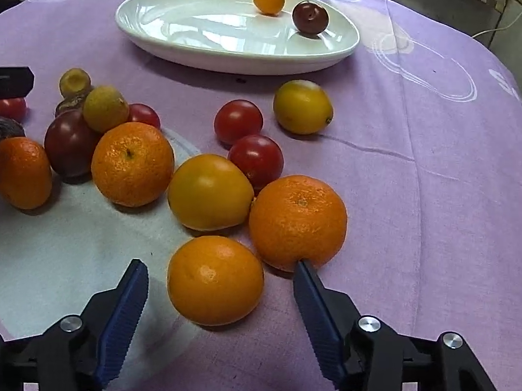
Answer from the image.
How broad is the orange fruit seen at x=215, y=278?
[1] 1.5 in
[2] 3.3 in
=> 1
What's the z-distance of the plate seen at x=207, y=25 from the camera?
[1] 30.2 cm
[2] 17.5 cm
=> 1
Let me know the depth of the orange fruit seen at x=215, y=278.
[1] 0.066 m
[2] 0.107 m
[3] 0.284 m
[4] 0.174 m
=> 2
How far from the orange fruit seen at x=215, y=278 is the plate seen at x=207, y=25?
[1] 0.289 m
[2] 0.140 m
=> 1
